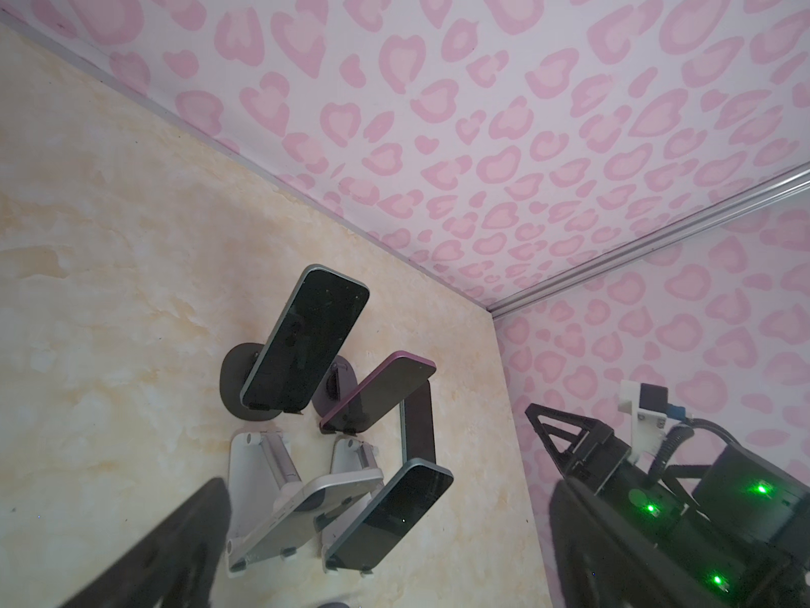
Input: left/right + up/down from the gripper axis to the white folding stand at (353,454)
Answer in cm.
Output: left 4.2 cm, down 26.3 cm
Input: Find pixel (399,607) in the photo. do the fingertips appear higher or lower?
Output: higher
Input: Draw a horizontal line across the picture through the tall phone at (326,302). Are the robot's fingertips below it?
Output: yes
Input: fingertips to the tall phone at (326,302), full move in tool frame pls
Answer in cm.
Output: left 5.3 cm, down 4.9 cm, forward 21.4 cm
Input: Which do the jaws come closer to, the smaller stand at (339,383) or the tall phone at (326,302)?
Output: the tall phone
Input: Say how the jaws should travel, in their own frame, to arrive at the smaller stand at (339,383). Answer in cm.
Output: left 6.1 cm, down 20.1 cm, forward 29.8 cm
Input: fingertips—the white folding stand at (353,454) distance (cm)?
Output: about 36.0 cm
